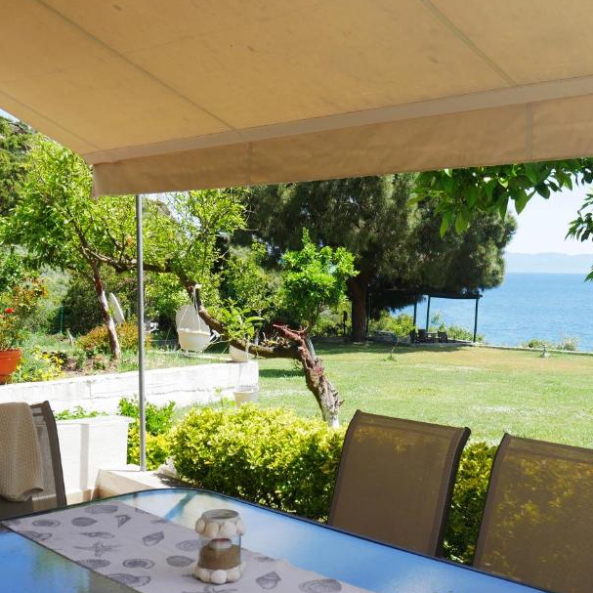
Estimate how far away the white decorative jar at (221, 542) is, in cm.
186.3
